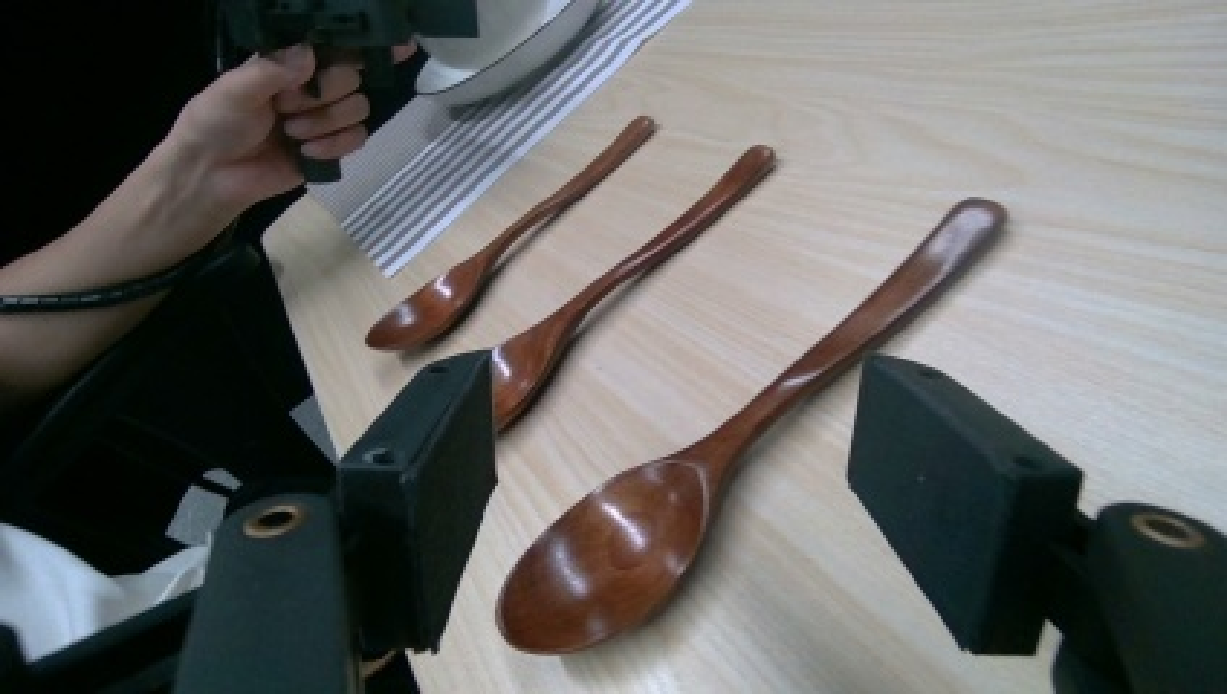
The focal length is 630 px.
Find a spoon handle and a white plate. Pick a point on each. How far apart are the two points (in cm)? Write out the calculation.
Spoon handle: pixel (947, 253), depth ≈ 18.2 cm
White plate: pixel (452, 85), depth ≈ 49.0 cm
Offset in the image plane ≈ 28.4 cm
Depth offset = 49.0 - 18.2 = 30.8 cm
Straight-line distance = √(offset in the image plane² + depth offset²) = √(28.4² + 30.8²) = 41.9 cm
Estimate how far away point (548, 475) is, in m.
0.22
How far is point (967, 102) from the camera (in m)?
0.23
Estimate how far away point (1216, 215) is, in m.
0.16
